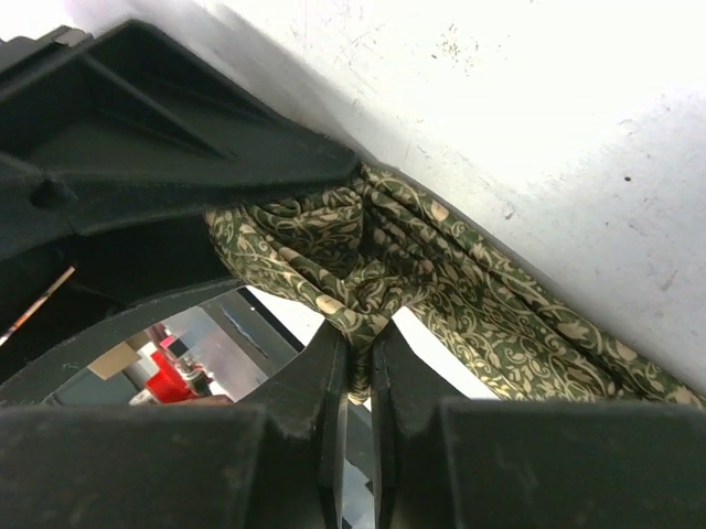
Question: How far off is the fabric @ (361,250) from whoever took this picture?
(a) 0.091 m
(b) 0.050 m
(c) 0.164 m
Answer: c

